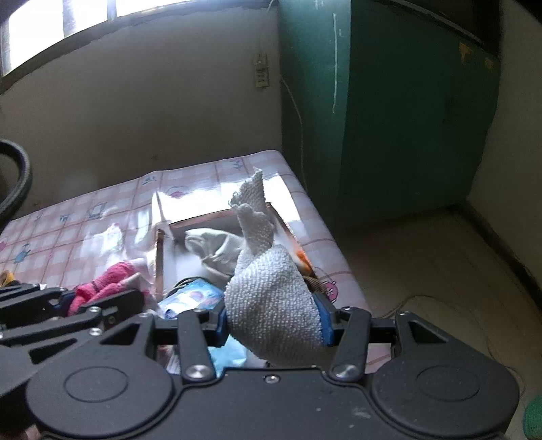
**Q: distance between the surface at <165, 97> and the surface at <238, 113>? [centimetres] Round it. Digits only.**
34

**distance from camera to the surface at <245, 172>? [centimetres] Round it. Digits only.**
51

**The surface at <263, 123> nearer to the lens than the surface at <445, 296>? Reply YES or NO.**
NO

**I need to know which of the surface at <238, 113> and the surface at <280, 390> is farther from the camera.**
surface at <238, 113>

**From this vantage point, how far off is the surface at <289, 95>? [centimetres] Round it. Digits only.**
90

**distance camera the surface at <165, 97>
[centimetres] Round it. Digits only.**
87

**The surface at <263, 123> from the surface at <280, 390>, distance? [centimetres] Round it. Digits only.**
120

